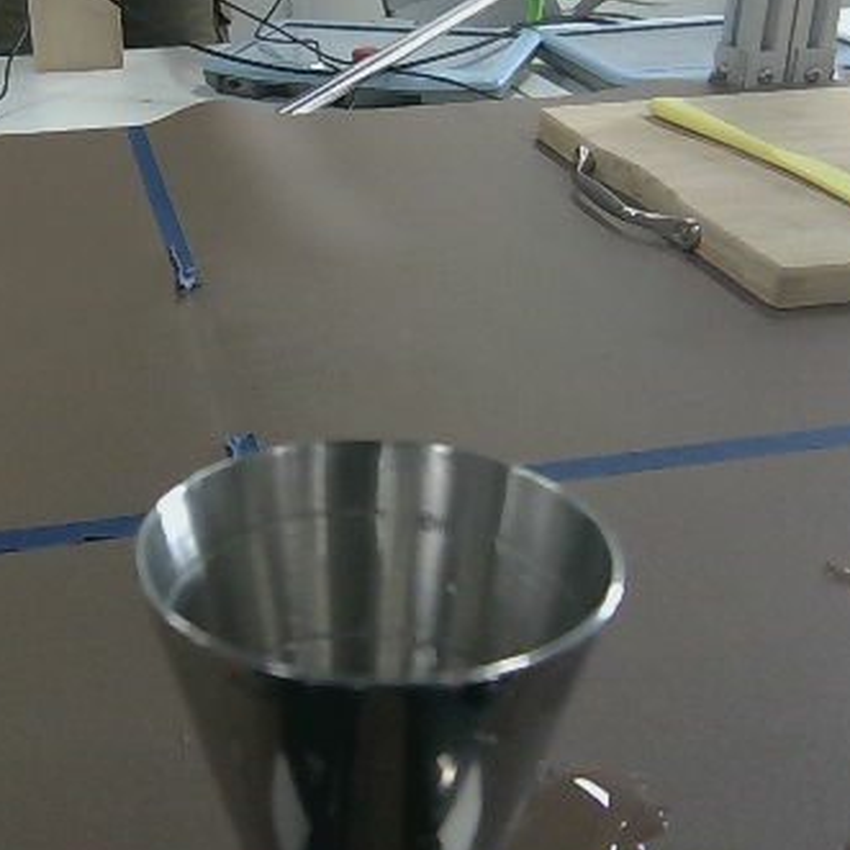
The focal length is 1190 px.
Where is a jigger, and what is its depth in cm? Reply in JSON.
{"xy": [381, 648], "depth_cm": 19.3}
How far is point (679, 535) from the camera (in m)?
0.323
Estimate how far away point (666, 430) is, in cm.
37.1
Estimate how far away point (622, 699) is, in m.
0.267
